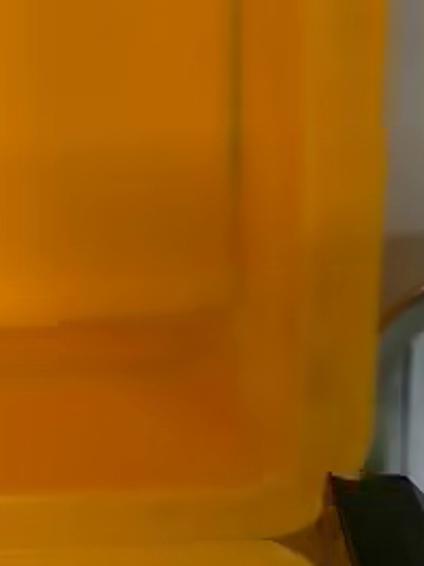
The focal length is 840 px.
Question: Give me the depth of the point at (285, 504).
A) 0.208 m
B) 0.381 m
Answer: A

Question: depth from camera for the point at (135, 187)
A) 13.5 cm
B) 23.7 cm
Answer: B

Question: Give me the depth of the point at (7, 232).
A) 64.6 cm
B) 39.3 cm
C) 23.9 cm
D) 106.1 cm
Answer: C

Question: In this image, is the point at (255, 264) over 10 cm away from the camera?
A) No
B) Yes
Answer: B

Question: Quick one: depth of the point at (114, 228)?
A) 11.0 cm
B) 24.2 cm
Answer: B

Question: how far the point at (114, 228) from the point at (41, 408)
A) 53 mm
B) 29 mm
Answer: A

